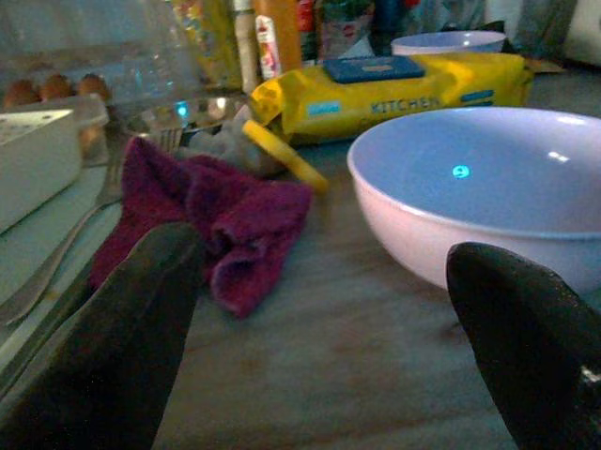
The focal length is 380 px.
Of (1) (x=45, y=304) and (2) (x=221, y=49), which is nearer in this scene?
(1) (x=45, y=304)

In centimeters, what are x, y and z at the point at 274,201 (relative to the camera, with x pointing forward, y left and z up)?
(21.0, 1.8, 1.3)

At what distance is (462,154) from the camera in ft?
0.733

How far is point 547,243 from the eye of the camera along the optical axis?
120 millimetres

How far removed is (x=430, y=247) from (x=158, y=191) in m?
0.156

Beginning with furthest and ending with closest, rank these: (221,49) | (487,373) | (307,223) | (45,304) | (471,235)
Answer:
(221,49), (307,223), (45,304), (471,235), (487,373)

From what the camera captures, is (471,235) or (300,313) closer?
(471,235)

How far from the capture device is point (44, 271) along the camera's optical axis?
0.195 m

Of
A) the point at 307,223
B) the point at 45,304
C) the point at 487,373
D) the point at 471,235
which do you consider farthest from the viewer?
the point at 307,223

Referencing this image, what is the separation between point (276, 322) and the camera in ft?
0.587

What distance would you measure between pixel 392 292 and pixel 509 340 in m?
0.115

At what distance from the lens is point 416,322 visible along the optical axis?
0.563ft

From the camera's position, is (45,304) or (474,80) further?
(474,80)

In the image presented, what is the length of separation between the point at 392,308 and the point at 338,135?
0.612 feet

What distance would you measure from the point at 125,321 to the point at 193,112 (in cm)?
41.1

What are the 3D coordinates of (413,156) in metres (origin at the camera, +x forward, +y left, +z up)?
(0.221, -0.062, 0.040)

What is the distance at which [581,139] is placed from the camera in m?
0.197

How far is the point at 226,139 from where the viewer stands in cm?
30.9

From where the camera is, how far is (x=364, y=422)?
0.447ft

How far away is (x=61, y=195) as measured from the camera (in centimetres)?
26.6

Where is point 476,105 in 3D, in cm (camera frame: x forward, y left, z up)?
(33.1, -14.9, 10.5)

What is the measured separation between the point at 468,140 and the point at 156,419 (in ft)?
0.705

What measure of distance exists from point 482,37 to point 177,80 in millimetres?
434
